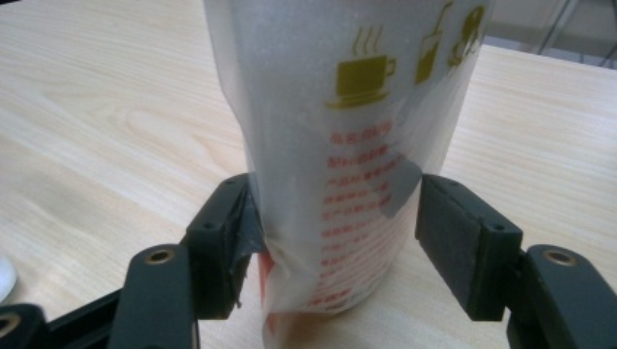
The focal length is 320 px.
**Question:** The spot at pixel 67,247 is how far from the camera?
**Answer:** About 17.3 cm.

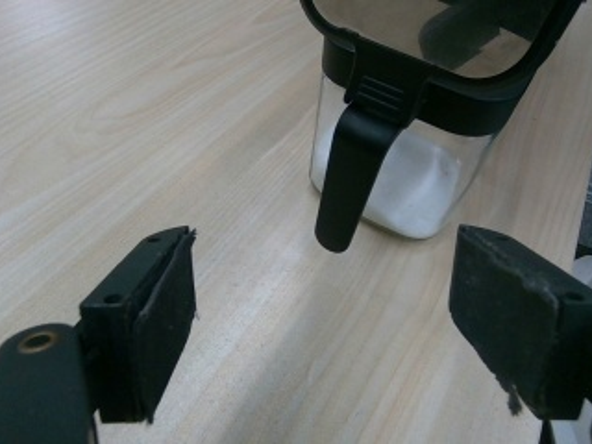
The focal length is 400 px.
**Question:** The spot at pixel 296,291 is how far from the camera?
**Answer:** About 17.4 cm.

